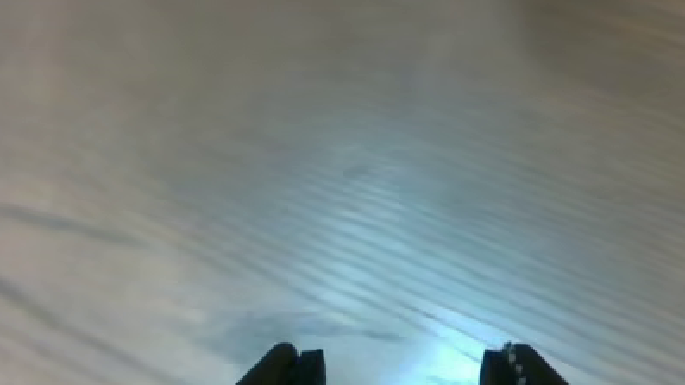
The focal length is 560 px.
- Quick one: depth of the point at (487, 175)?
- 25.2 centimetres
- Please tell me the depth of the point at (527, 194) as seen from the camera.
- 24.9 centimetres
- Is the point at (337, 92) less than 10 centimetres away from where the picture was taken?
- no
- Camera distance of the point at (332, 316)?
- 28.5 centimetres
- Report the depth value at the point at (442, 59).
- 24.7 centimetres
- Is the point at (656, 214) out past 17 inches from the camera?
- no
